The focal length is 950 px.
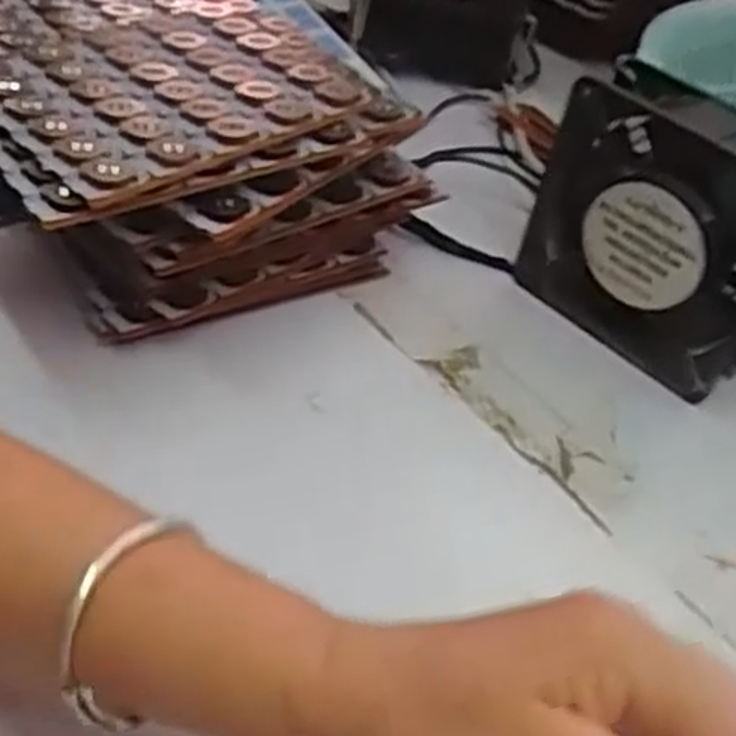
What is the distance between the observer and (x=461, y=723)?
0.21 meters

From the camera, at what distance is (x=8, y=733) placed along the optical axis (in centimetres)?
28.4

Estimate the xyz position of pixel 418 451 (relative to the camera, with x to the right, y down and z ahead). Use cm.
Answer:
(2.2, 3.7, 42.6)

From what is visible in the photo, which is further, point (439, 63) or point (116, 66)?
point (439, 63)

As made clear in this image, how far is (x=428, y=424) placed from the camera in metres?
0.43

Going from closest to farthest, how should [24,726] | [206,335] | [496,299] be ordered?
[24,726]
[206,335]
[496,299]

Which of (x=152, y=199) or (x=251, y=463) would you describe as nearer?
(x=152, y=199)

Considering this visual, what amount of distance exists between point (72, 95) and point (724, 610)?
333mm

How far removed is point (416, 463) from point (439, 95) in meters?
0.33

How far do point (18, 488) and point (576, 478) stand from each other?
245 mm

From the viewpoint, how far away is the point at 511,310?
496 millimetres

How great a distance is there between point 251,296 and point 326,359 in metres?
0.05

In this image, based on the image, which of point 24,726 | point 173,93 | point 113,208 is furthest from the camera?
point 173,93

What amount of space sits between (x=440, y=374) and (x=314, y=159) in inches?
4.70

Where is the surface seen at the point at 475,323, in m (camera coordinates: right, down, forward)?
(0.054, -0.022, 0.484)

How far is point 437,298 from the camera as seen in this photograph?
50.0cm

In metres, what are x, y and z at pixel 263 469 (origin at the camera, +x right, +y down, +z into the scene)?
(-0.047, 0.045, 0.417)

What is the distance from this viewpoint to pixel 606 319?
1.630 ft

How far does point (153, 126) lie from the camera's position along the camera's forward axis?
0.38 m

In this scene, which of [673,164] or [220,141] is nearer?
[220,141]

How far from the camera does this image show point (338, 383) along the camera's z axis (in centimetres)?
43.8

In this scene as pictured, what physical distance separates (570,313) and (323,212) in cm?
14.6

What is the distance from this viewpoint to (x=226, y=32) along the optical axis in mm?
452
